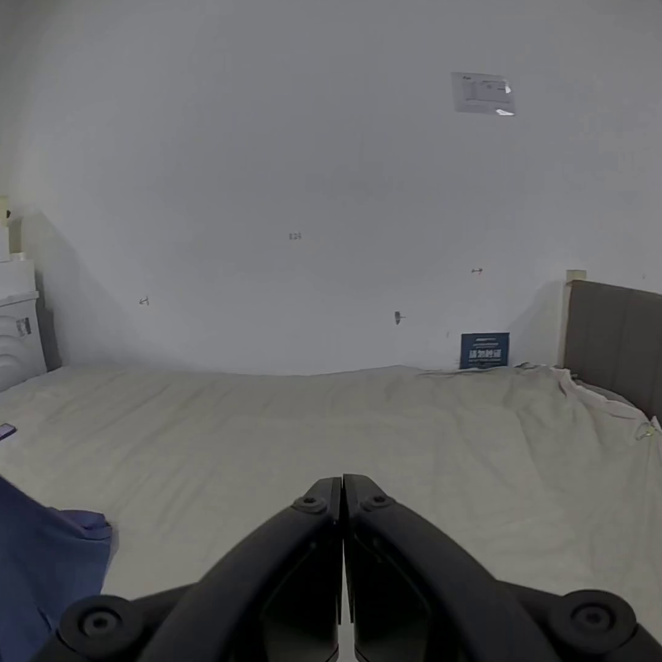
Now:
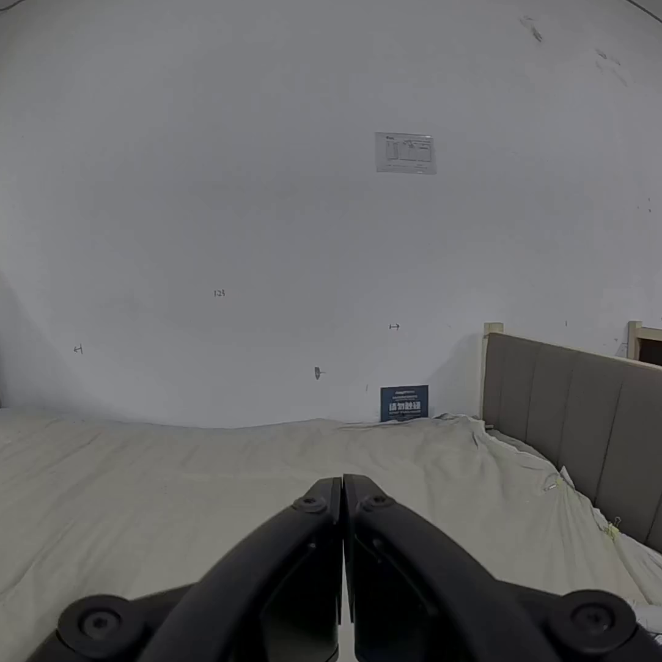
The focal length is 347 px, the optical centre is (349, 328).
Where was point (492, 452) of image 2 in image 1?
[582, 400]
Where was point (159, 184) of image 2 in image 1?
[225, 130]
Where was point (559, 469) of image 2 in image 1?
[649, 419]
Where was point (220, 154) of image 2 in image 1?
[289, 96]
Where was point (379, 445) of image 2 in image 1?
[466, 391]
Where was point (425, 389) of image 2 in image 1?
[505, 336]
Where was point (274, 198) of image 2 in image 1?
[349, 139]
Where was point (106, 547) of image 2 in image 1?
[186, 500]
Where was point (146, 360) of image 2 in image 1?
[217, 308]
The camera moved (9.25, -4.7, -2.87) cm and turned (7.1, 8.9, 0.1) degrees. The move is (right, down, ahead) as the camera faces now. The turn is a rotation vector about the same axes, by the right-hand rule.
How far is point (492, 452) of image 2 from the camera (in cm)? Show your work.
Same point in image 1: (582, 400)
Lens distortion: too large to triangulate
Depth by eye: about 81.8 cm
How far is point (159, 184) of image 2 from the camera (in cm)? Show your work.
Same point in image 1: (225, 130)
Lens distortion: too large to triangulate
Depth by eye: about 110.0 cm
